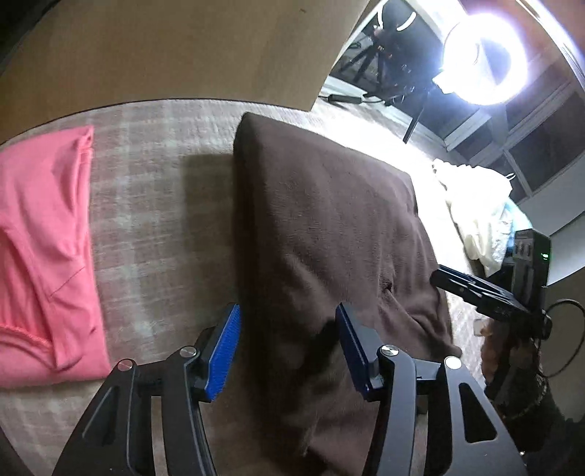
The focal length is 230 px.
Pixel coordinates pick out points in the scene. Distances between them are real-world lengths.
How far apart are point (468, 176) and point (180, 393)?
690mm

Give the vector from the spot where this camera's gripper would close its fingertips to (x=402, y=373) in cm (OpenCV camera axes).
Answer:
(3.8, 0.8, -7.0)

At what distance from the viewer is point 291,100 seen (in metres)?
0.27

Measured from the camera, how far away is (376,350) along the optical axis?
78 millimetres

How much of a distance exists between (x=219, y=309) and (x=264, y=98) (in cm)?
26.2

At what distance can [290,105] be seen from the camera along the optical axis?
278 millimetres

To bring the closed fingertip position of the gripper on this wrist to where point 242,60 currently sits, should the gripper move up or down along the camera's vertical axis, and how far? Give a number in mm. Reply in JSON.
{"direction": "up", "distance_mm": 252}

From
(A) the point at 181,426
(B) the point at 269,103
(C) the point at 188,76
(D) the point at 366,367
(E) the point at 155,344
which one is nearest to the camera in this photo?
(A) the point at 181,426

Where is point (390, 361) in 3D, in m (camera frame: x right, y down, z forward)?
(0.036, 0.041, 0.068)

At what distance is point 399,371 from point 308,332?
2.47 inches

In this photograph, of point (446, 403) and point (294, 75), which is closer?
point (446, 403)

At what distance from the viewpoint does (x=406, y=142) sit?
0.47 metres

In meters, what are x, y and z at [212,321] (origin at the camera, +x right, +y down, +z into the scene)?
(-0.056, 0.053, 0.148)

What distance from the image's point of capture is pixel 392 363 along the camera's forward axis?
0.220ft

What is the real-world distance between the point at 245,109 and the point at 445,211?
0.46 meters

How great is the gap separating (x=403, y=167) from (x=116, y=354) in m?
0.51

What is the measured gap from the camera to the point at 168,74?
0.16 metres

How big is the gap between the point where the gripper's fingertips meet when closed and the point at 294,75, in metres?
0.28

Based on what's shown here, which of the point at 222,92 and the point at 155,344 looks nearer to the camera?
the point at 155,344

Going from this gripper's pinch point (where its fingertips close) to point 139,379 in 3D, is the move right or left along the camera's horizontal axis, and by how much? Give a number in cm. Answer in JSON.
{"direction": "left", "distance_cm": 5.6}

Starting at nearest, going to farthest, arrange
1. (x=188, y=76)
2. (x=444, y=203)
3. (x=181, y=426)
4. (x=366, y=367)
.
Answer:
1. (x=181, y=426)
2. (x=366, y=367)
3. (x=188, y=76)
4. (x=444, y=203)

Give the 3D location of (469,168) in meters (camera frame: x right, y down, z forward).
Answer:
(0.500, -0.220, 0.454)

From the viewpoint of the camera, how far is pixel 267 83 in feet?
0.76

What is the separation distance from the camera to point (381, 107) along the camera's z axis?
0.51m

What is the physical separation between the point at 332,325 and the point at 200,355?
7.6cm

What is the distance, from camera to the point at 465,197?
1.393ft

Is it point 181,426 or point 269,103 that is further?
point 269,103
